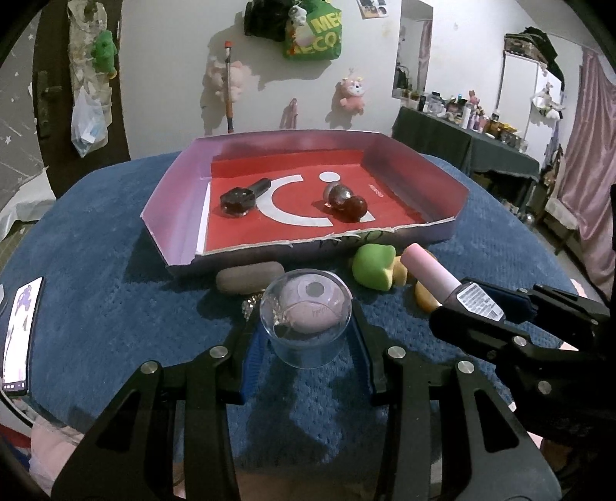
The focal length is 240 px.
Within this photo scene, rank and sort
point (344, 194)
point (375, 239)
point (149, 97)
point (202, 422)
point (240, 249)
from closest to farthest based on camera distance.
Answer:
point (202, 422) → point (240, 249) → point (375, 239) → point (344, 194) → point (149, 97)

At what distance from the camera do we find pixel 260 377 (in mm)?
136

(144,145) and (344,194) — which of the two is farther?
(144,145)

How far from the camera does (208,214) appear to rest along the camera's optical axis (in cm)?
26.9

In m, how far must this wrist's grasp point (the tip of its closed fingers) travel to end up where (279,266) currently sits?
0.044

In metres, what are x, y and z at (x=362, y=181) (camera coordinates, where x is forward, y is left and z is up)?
(0.354, -0.088, 0.101)

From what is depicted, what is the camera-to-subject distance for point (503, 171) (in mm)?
1135

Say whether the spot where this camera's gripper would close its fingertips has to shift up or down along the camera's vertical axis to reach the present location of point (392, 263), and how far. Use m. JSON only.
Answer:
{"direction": "up", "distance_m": 0.022}

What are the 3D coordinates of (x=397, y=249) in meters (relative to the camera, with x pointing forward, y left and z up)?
(0.231, -0.094, -0.003)

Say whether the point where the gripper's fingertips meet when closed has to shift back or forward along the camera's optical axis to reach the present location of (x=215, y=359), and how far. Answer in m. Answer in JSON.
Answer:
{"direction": "back", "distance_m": 0.058}

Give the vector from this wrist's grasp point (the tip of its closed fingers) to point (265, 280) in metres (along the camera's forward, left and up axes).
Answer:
(0.026, 0.027, 0.012)

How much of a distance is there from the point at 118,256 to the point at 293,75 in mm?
1390

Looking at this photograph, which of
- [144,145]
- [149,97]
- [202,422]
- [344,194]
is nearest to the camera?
[202,422]

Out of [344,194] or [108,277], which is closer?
[108,277]

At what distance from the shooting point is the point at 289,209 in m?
0.285

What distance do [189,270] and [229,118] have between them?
119.4 centimetres

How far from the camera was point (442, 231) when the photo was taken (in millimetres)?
231

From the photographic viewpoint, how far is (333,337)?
93 millimetres

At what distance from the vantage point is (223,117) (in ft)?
3.963

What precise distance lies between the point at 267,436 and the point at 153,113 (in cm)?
157.3

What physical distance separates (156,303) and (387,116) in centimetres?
175.6

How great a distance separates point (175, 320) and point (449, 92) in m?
2.173

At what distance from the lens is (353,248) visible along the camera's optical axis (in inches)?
8.15

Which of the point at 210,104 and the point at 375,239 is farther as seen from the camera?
the point at 210,104

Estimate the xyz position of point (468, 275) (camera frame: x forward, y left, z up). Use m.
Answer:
(0.213, -0.176, -0.031)

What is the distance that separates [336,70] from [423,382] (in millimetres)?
1587

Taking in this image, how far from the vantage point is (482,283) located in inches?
4.63
